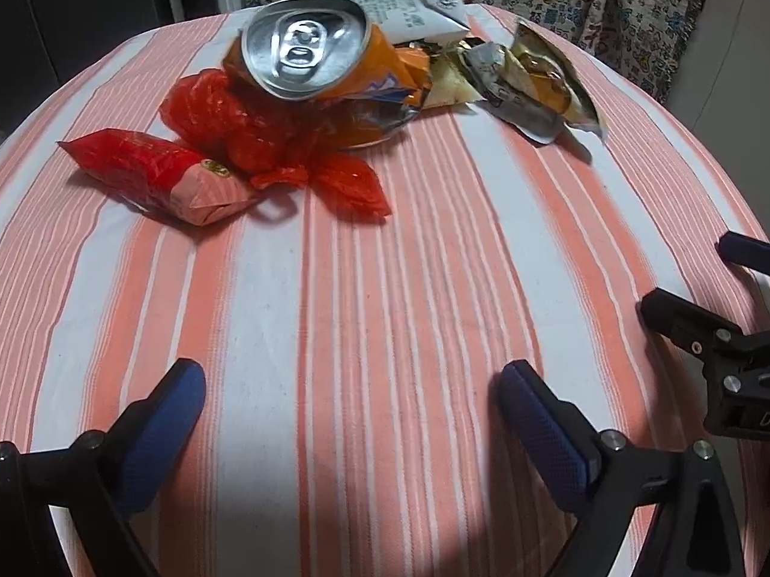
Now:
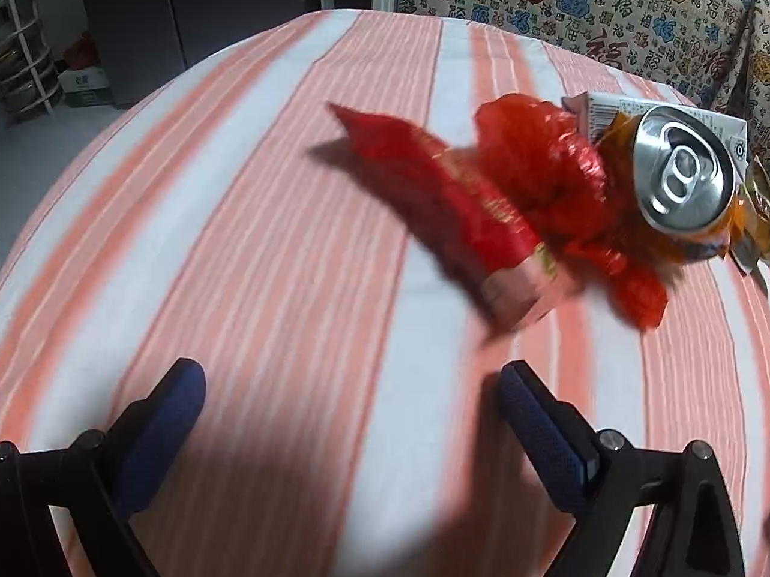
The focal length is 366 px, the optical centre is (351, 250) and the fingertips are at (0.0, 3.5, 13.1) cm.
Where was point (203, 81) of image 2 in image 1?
[19, 140]
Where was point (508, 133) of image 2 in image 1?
[172, 106]
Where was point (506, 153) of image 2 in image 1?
[179, 120]
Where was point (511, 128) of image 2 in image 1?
[173, 102]
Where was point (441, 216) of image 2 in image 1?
[139, 178]
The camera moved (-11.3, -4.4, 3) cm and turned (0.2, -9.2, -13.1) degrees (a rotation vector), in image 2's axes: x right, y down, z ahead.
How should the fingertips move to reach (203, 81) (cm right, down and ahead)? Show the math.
Match in image 1: (19, 140)
Lens distortion: too large to triangulate
Depth ≈ 22.6 cm
Right of the camera ≈ -10.6 cm
Down from the camera ≈ -12.1 cm
Offset = (right, down, depth) − fingertips = (-10.6, -12.1, 22.6) − (0.0, 3.5, 13.1) = (-10.6, -15.6, 9.5) cm
Would the fingertips close on that exact spot? no
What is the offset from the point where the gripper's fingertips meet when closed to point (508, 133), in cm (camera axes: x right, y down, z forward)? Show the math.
Match in image 1: (172, 106)
Lens distortion: too large to triangulate
Depth ≈ 13.9 cm
Right of the camera ≈ 6.6 cm
Down from the camera ≈ -5.0 cm
Offset = (right, down, depth) − fingertips = (6.6, -5.0, 13.9) − (0.0, 3.5, 13.1) = (6.6, -8.5, 0.8) cm
Would the fingertips close on that exact spot? no
